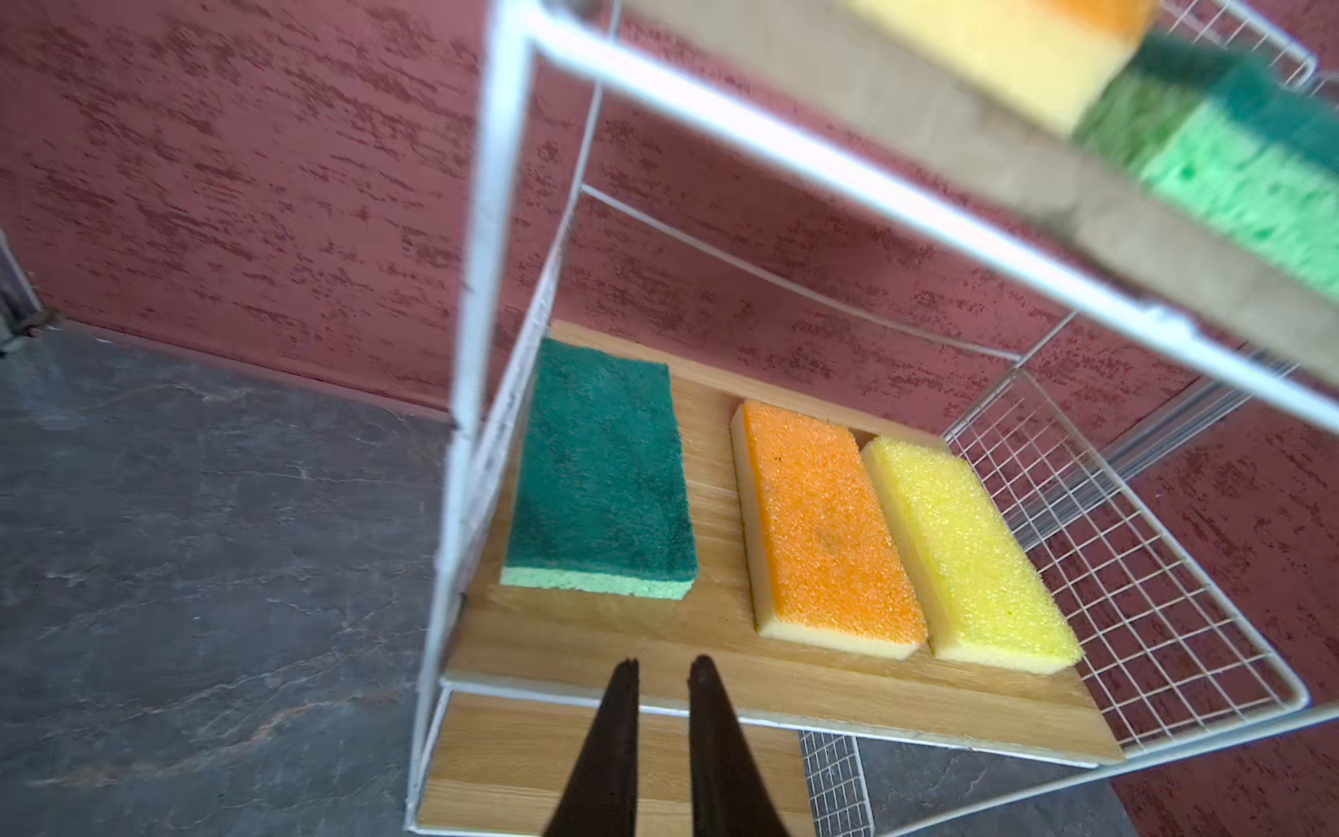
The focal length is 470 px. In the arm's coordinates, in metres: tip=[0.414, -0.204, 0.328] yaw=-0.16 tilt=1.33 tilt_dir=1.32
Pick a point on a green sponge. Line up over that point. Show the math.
Green sponge: pixel (601, 472)
Spot straight below the gripper: below the picture
Offset right in the picture ≈ -0.007 m
Offset up in the picture ≈ 0.094 m
Picture right, in the arm's axes = (cos(yaw), sin(yaw)) = (cos(-0.16), sin(-0.16)) = (0.987, -0.159)
Picture up, in the arm's axes = (-sin(yaw), cos(yaw)) = (0.159, 0.987)
Move = offset right × picture right + offset up × picture up = -0.007 × (0.987, -0.159) + 0.094 × (0.159, 0.987) = (0.008, 0.094) m
Goal = tip + move = (0.414, -0.204) + (0.008, 0.094) = (0.422, -0.110) m
Distance to move = √(0.008² + 0.094²) = 0.094 m
Lined up to begin with (within 0.02 m)? 0.094 ≥ 0.02, so no
